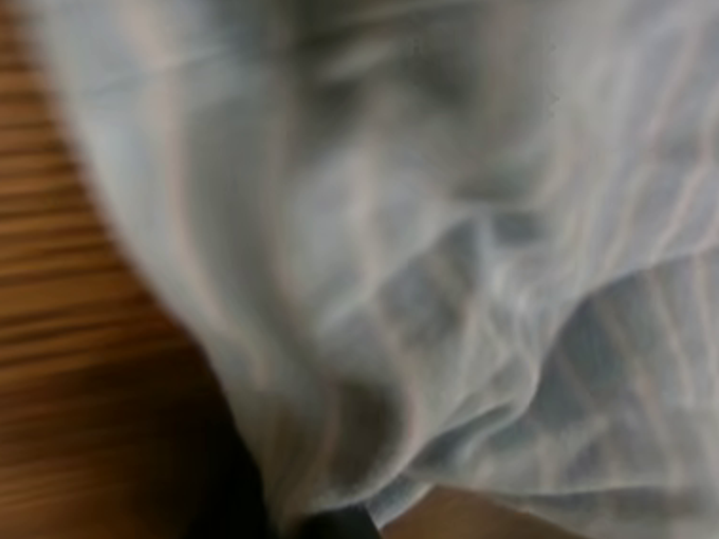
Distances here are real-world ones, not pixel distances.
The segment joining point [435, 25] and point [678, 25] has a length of 42 mm.
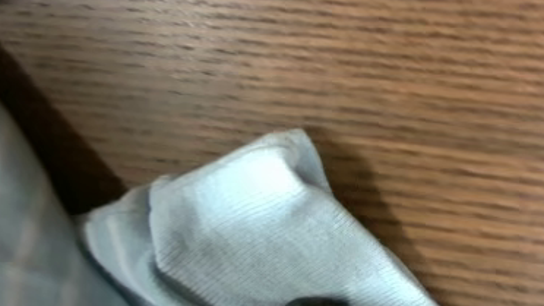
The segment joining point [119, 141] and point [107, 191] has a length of 13 mm.
